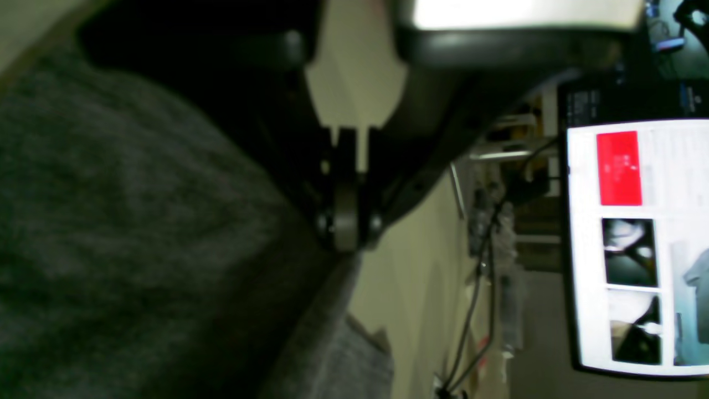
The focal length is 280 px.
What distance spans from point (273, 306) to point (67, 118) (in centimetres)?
13.3

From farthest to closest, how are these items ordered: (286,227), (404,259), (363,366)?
(404,259)
(363,366)
(286,227)

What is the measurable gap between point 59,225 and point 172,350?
7.1cm

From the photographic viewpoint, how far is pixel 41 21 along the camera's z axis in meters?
0.103

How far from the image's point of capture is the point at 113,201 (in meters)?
0.124

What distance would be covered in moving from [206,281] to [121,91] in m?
0.095

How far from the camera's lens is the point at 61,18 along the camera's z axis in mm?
109

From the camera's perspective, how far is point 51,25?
0.106 meters

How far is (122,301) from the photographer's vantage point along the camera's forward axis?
4.91 inches

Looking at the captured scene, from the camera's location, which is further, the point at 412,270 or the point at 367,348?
the point at 412,270

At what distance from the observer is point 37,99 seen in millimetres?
103

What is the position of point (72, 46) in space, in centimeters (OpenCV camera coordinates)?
(-10.9, -5.9, 11.3)

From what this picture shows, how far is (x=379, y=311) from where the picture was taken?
314 millimetres

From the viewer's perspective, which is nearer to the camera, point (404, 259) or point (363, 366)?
point (363, 366)

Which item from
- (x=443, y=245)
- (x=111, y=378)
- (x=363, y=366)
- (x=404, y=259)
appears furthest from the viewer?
(x=443, y=245)

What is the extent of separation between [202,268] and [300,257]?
2.57 inches

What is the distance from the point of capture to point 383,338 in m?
0.317

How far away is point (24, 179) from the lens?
3.96 inches

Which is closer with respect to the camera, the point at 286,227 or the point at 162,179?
the point at 162,179

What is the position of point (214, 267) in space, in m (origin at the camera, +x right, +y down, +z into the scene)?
(-0.075, 0.037, 0.156)

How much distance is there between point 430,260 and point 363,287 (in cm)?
21.5

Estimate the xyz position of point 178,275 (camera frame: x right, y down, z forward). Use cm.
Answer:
(-8.4, 3.7, 14.2)
